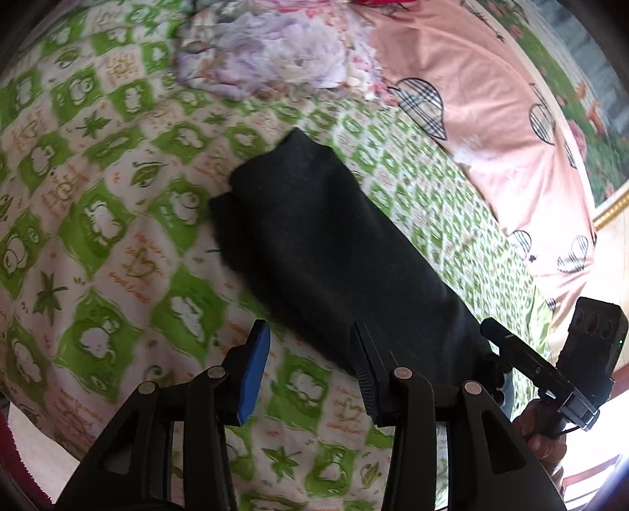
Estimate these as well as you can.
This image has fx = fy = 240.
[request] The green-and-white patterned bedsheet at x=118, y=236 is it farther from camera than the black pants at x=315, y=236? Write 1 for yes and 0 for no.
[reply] 0
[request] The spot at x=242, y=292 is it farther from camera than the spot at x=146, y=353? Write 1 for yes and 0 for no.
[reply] 1
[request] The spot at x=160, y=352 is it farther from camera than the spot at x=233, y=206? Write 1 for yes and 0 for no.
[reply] 0
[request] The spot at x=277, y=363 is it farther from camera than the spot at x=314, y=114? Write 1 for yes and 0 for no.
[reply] 0
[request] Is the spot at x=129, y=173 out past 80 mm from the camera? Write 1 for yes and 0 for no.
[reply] 1
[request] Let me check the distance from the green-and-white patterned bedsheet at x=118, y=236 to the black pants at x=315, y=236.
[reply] 124 mm
